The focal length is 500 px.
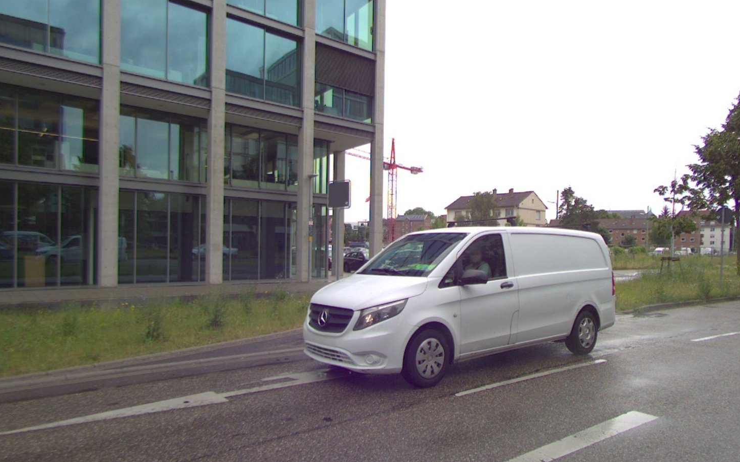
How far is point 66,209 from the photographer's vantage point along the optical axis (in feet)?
61.5

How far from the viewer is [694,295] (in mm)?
15147

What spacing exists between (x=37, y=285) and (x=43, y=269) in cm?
158

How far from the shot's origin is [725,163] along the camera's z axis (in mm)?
25748

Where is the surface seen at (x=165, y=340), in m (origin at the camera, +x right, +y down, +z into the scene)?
(-3.17, 1.63, 7.91)

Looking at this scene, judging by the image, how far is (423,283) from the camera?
5.80m

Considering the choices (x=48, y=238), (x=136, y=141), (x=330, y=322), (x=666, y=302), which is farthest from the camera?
(x=136, y=141)

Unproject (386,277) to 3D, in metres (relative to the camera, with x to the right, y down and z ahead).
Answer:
(0.21, 0.56, 6.27)

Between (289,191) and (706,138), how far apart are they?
2225cm

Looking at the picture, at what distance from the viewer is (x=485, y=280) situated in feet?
19.5

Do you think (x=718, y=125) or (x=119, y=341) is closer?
(x=119, y=341)

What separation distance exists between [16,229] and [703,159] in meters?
32.2

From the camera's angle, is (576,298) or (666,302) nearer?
(576,298)

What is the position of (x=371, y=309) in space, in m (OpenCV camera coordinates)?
(0.02, 0.85, 5.67)

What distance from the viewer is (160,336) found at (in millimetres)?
7951

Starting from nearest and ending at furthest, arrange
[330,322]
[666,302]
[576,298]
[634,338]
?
[330,322]
[576,298]
[634,338]
[666,302]

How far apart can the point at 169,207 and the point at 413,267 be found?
16.8 metres

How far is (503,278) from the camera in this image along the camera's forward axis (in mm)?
6387

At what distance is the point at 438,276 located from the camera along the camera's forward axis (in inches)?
234

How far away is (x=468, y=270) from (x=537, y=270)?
1.43 metres

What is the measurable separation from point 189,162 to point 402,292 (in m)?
19.5

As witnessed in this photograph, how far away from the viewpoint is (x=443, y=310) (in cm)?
574

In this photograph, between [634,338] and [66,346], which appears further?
[634,338]
